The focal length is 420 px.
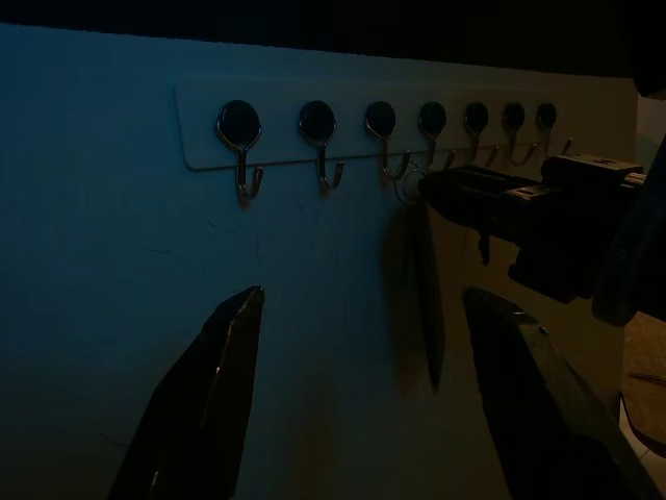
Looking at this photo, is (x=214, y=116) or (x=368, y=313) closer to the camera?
(x=214, y=116)

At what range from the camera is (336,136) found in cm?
23.3

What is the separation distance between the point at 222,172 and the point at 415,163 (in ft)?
0.42

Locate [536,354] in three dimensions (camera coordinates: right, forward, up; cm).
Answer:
(3.7, 7.6, -1.9)

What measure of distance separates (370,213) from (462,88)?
0.385 ft

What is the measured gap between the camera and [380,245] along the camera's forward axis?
259mm

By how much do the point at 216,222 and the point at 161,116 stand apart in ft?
0.17

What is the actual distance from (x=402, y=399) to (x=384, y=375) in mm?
25

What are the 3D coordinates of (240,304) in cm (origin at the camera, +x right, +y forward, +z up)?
(-2.1, 9.5, -1.3)

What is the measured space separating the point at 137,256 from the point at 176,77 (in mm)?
81

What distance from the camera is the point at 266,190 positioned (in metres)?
0.21

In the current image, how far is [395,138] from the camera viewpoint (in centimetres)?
25.7

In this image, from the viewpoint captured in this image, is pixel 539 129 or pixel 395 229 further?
pixel 539 129

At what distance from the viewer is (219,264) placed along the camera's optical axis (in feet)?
0.66

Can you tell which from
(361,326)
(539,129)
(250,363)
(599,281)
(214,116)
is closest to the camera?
(250,363)

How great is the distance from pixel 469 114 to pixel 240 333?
0.839 feet

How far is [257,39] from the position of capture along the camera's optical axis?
0.666 ft

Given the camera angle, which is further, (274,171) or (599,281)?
(274,171)

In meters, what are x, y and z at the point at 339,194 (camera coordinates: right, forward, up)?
(0.004, 0.239, 0.032)

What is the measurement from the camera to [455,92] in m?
0.28

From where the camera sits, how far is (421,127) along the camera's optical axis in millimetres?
267

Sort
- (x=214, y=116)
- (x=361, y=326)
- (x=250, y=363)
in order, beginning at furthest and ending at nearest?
(x=361, y=326), (x=214, y=116), (x=250, y=363)

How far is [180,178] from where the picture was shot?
0.19 meters
